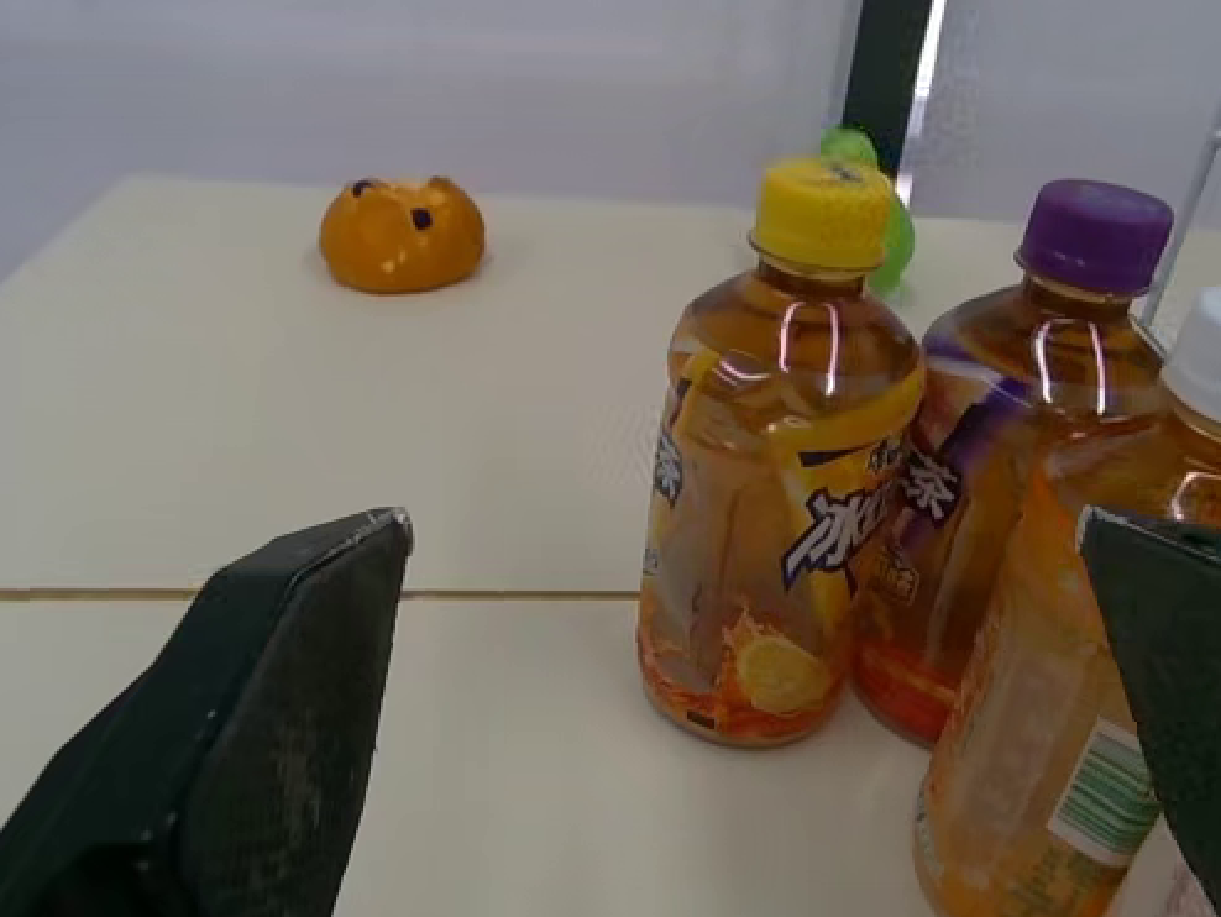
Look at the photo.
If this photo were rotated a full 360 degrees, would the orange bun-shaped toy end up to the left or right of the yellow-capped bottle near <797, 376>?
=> Left.
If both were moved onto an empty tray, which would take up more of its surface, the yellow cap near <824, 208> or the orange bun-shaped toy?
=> The orange bun-shaped toy.
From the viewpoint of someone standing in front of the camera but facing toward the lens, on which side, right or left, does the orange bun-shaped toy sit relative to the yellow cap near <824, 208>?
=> Right.
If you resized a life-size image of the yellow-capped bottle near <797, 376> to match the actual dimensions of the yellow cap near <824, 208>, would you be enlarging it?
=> No.
